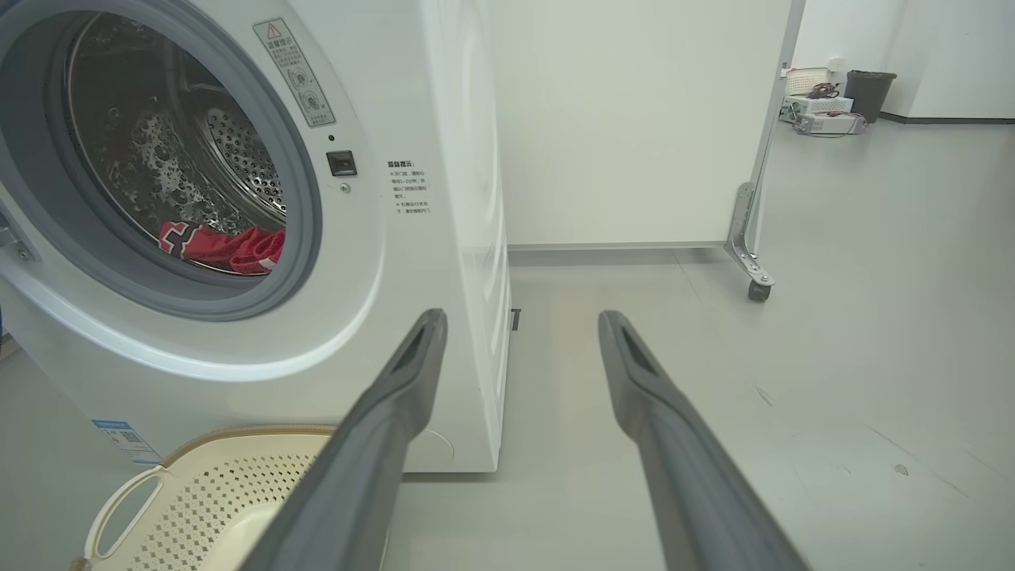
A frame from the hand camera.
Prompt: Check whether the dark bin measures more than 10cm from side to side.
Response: Yep.

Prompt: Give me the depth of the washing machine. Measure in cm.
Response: 65.2

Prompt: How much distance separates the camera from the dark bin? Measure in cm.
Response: 194.2

